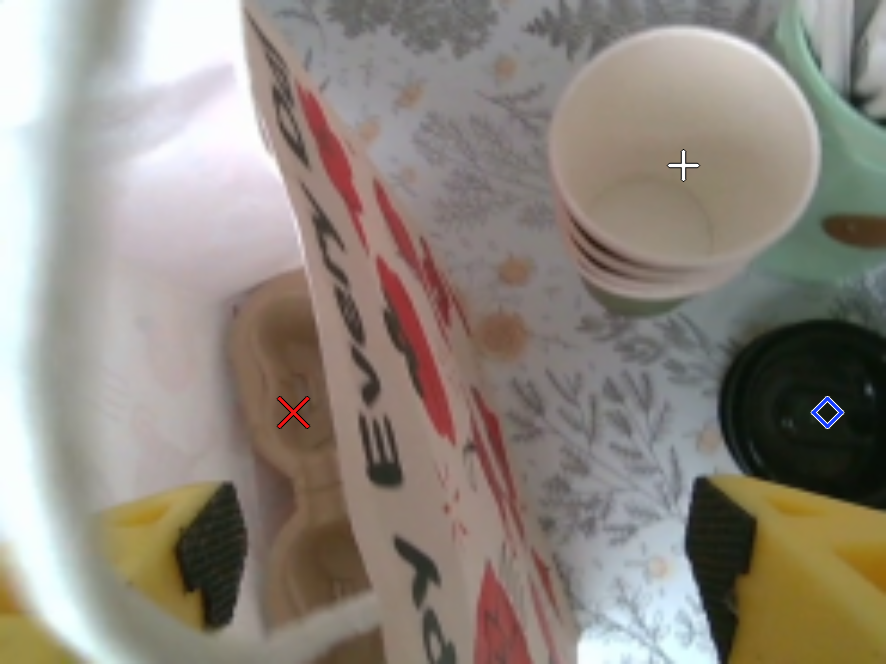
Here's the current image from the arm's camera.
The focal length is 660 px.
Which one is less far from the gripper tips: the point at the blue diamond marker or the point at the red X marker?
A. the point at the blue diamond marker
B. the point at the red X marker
B
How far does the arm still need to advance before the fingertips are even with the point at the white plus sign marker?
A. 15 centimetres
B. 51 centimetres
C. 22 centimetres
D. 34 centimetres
C
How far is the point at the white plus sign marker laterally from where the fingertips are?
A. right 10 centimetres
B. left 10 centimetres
A
